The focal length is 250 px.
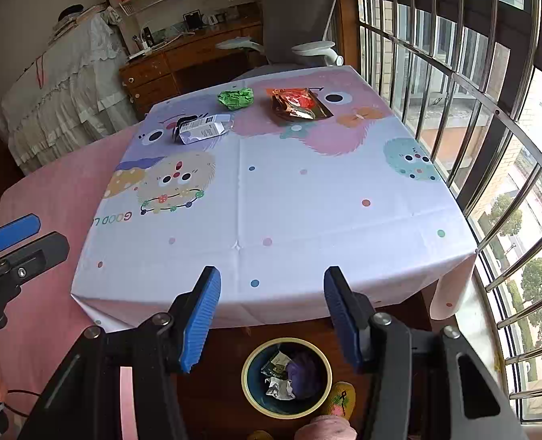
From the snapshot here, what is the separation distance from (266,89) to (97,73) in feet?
4.779

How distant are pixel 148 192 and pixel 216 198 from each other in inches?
6.36

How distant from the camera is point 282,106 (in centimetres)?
49.3

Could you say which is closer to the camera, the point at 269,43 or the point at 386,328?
the point at 386,328

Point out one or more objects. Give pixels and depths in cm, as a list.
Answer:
- flattened white carton (201,128): 49.3 cm
- cartoon-print tablecloth (280,202): 37.3 cm
- shiny foil snack bag (298,107): 48.7 cm
- crumpled green wrapper (235,98): 54.2 cm
- round yellow-rimmed bin (286,378): 67.2 cm

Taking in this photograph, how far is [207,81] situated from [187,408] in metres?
1.826

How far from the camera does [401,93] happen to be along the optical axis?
3.200 ft

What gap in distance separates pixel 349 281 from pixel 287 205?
0.146 metres

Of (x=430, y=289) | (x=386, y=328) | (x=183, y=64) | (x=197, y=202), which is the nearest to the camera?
(x=386, y=328)

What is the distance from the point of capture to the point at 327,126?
0.467 metres

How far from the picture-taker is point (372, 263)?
290mm

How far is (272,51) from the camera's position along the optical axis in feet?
3.807

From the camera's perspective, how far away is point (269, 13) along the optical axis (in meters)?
0.997

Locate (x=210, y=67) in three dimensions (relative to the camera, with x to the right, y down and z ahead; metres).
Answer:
(-0.394, -0.980, 1.348)

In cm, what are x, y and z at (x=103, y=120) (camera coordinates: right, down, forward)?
(-124.8, -72.0, 141.7)

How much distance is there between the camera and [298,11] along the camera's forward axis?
0.883m

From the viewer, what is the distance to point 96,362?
0.171 ft
